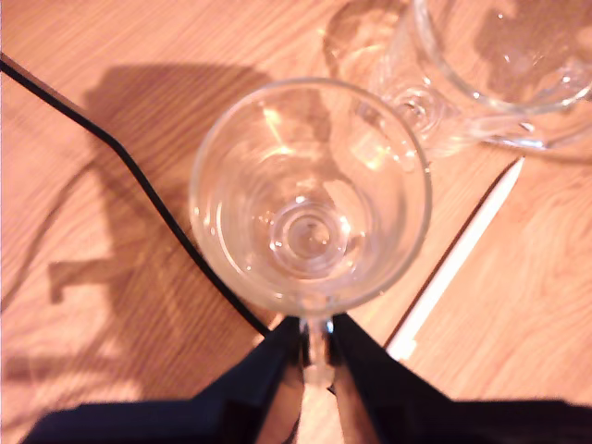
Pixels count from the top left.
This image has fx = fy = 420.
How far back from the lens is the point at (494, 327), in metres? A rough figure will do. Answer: It's roughly 0.23 metres from the lens.
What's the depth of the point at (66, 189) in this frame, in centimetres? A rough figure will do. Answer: 21 centimetres.
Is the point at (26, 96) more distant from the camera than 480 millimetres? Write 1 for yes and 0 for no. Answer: 0
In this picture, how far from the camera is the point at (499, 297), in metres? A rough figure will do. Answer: Its depth is about 0.23 metres.
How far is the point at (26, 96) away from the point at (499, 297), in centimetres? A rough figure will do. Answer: The distance is about 27 centimetres.
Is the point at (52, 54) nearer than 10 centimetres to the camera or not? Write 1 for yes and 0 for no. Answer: 0
